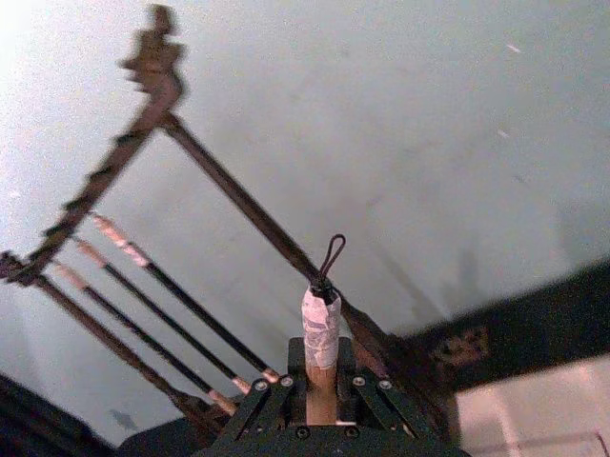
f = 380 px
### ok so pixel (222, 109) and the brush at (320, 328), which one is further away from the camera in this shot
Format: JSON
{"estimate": "pixel (222, 109)"}

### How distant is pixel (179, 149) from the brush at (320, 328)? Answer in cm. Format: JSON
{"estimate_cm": 31.2}

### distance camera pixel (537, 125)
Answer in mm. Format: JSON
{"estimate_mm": 291}

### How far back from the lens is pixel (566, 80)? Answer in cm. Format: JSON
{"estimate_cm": 27.0}

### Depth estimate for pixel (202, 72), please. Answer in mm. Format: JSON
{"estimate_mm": 335}

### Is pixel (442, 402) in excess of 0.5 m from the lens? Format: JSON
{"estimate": false}

